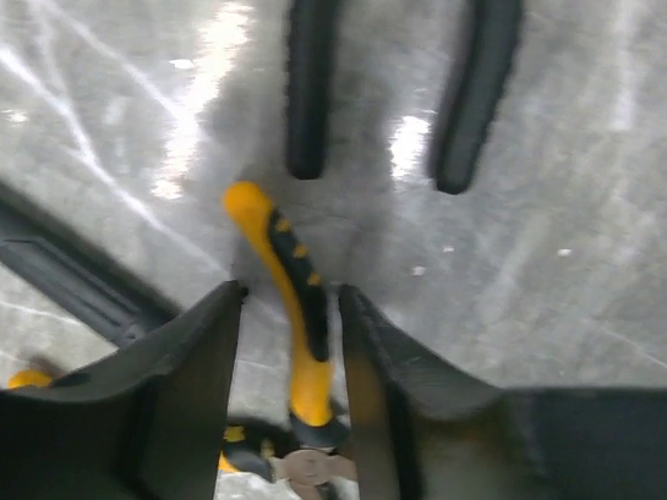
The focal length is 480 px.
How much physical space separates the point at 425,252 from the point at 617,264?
60mm

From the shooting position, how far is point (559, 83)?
126 mm

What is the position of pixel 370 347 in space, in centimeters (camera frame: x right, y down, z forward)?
(0.7, 1.9, 9.5)

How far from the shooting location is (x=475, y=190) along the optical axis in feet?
0.455

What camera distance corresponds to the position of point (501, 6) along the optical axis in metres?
0.108

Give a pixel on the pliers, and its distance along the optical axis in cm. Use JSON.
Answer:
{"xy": [309, 357], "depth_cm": 14.5}

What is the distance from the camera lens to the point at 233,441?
167 millimetres

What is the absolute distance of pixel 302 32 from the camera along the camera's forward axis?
11.0 centimetres

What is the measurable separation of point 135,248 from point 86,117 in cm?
4.0

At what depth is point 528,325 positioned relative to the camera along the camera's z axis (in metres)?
0.160

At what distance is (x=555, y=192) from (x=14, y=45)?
0.500 ft

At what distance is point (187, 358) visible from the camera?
87 mm

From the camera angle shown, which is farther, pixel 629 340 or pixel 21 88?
pixel 629 340

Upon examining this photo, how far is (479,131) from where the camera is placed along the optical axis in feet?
0.397

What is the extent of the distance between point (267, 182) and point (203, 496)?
0.080 metres

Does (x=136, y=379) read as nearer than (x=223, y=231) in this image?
Yes

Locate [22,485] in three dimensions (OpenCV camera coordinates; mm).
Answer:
(-29, 22, 43)

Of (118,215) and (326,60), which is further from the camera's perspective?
(118,215)
